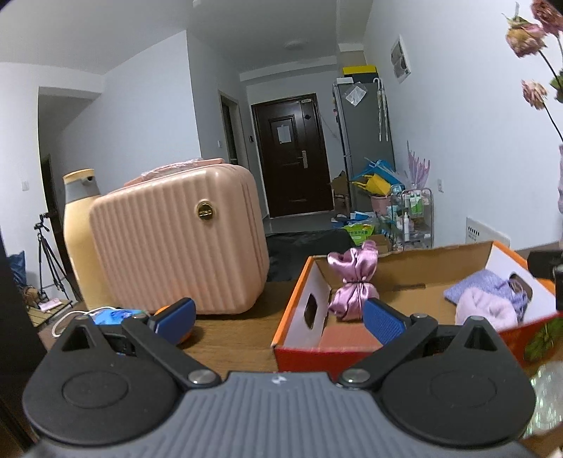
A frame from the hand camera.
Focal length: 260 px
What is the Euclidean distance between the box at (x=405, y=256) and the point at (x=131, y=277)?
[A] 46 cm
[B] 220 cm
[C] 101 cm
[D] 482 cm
A
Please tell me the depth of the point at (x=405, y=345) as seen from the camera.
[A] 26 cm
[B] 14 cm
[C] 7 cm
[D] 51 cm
C
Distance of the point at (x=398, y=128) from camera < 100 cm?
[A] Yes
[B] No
B
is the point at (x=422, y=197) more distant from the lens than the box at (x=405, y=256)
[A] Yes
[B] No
A
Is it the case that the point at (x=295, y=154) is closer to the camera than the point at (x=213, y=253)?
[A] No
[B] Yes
A
